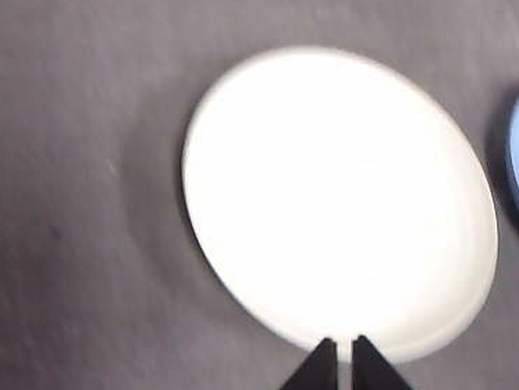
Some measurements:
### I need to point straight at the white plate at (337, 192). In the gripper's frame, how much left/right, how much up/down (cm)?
You'd move 0.6 centimetres to the left and 6.0 centimetres down.

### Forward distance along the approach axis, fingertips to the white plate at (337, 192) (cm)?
Estimated 26.6 centimetres.

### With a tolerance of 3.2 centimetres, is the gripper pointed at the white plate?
No.

